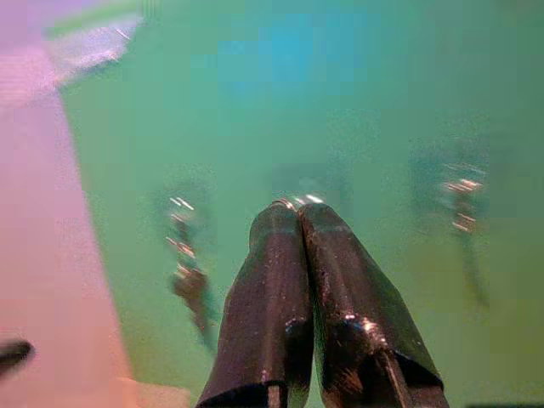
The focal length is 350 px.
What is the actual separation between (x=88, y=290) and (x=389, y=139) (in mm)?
311

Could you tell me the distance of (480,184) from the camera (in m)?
0.194

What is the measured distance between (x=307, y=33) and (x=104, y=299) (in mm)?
299

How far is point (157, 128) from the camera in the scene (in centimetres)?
26.0

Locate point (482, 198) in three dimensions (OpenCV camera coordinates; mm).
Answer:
(120, -1, 195)

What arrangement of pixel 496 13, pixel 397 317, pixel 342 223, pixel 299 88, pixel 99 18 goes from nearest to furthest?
pixel 397 317 < pixel 342 223 < pixel 496 13 < pixel 299 88 < pixel 99 18

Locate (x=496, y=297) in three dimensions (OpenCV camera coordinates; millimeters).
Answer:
(135, 59, 205)

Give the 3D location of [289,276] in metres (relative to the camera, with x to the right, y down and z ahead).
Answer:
(0.003, 0.015, 0.066)

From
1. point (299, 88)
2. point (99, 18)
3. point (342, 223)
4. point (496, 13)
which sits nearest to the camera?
point (342, 223)

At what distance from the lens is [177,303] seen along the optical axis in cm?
29.6

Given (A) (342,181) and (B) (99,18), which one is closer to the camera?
(A) (342,181)

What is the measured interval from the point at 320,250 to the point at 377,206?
15.7 centimetres

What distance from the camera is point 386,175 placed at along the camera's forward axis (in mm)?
211

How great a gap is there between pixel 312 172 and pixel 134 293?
20.5cm

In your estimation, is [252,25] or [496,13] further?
[252,25]

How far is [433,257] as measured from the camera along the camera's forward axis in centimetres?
21.5

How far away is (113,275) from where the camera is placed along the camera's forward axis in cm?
32.0

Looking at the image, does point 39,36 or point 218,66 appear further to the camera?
point 39,36

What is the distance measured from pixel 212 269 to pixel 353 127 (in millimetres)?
151

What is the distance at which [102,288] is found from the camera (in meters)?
0.331

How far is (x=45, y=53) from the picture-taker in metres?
0.278

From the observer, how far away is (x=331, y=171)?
22.1 cm

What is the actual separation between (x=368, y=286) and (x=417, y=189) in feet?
0.533
